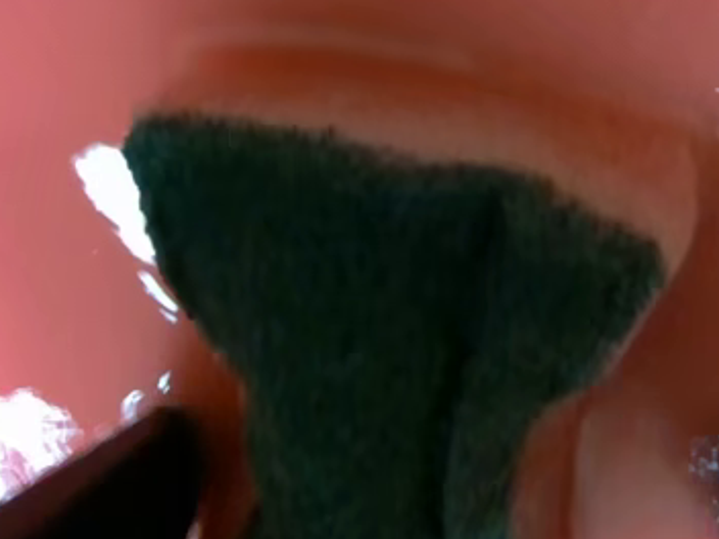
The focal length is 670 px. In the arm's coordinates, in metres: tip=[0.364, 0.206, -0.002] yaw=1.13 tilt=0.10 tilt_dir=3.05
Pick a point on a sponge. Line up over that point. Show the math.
Sponge: at (421, 225)
Spot straight below the gripper: (455, 434)
Gap right in the picture ≈ -0.003 m
Gap up in the picture ≈ 0.039 m
Picture right, in the arm's axes = (cos(yaw), sin(yaw)) = (cos(1.13), sin(1.13)) = (0.427, 0.904)
Picture up, in the arm's axes = (-sin(yaw), cos(yaw)) = (-0.904, 0.427)
Move = gap right * picture right + gap up * picture up = -0.003 * (0.427, 0.904) + 0.039 * (-0.904, 0.427) = (-0.037, 0.014) m
Goal = tip + move = (0.364, 0.206) + (-0.037, 0.014) = (0.327, 0.220) m
Length of the move = sqrt((-0.037)^2 + 0.014^2) = 0.040 m
Already lined up (within 0.02 m)? 0.040 >= 0.02, so no
